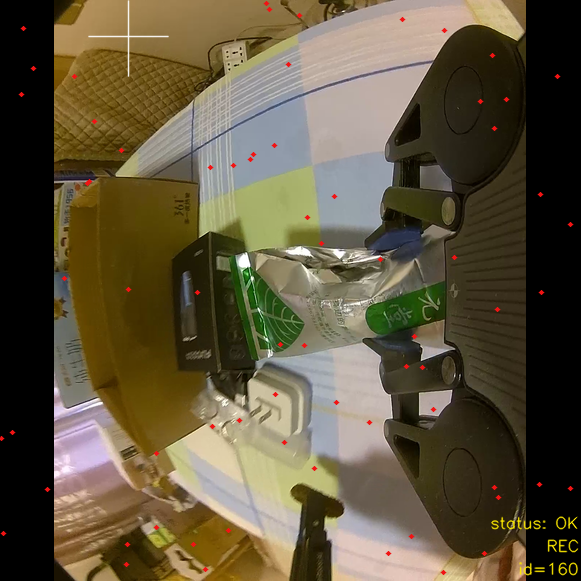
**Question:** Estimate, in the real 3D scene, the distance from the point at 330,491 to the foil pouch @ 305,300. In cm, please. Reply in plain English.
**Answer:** As the crow flies, the point at 330,491 to the foil pouch @ 305,300 is 27.3 centimeters.

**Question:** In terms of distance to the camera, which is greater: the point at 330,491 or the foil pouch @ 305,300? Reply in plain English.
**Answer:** Comparing the point at 330,491 with the foil pouch @ 305,300, the object at greater depth is the point at 330,491.

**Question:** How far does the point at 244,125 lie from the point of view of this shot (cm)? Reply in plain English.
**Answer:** From the look of it, the point at 244,125 is 24.4 centimeters from the camera.

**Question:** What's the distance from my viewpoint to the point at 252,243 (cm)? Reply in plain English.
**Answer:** The picture puts the point at 252,243 at a depth of 26.3 centimeters.

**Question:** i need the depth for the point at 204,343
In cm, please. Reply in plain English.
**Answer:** The scene depth at the point at 204,343 is 22.4 centimeters.

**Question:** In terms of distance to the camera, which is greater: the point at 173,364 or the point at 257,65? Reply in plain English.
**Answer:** In this photo, of the point at 173,364 and the point at 257,65, the more distant one is the point at 173,364.

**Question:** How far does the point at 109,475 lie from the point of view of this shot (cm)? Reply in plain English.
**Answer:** Looking through the camera, the point at 109,475 is about 101.1 centimeters away.

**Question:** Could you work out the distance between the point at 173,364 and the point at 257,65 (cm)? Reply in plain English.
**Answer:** The vector from the point at 173,364 to the point at 257,65 has a length of 36.2 centimeters.

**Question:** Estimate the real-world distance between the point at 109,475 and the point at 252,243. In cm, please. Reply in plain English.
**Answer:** The direct distance between the point at 109,475 and the point at 252,243 works out to 177.9 centimeters.

